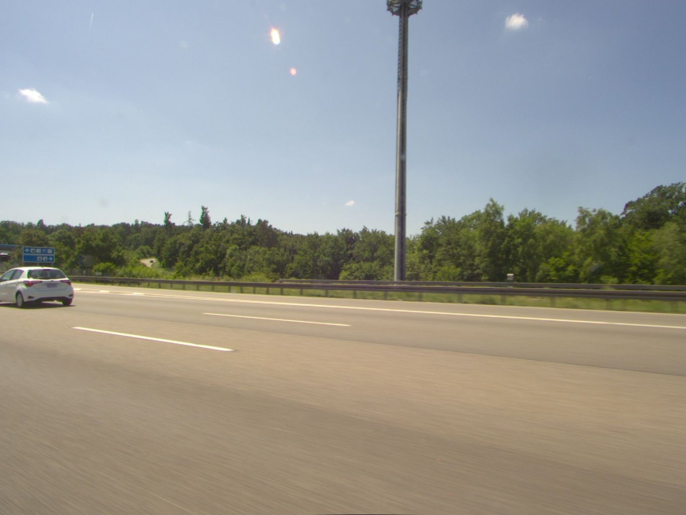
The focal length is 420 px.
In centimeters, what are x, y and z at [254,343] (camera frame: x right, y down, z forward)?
(-172, 162, 835)

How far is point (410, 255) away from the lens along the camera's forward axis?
5346 centimetres

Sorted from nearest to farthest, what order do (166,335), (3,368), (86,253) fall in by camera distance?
(3,368), (166,335), (86,253)

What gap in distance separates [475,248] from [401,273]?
1016cm

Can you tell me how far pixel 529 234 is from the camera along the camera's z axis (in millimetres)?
50263

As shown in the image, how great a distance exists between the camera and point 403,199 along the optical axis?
51.0m

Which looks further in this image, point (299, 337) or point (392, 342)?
point (299, 337)

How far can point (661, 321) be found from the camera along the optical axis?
1151cm

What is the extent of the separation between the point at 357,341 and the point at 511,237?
1930 inches

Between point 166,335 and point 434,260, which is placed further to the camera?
point 434,260

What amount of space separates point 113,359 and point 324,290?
860 inches

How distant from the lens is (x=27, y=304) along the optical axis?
1672 centimetres

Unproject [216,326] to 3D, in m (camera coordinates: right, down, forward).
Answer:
(-3.12, 1.65, 10.56)

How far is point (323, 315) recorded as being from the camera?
43.2 ft

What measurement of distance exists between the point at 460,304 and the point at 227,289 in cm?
1828

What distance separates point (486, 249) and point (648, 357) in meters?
47.4

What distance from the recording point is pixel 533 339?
27.8 ft

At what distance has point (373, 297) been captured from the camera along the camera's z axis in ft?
73.4

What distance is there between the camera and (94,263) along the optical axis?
193ft

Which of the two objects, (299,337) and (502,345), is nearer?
(502,345)

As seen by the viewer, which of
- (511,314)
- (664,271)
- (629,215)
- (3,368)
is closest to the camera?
(3,368)

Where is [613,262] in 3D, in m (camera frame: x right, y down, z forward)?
(29.22, 0.45, 44.09)

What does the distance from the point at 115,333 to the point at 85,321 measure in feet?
9.90
